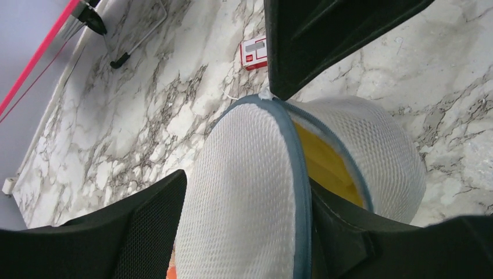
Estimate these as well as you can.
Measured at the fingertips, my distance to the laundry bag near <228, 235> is 0.035 m.
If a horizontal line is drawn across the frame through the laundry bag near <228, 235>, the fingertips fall above it.
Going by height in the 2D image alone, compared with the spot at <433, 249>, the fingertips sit higher.
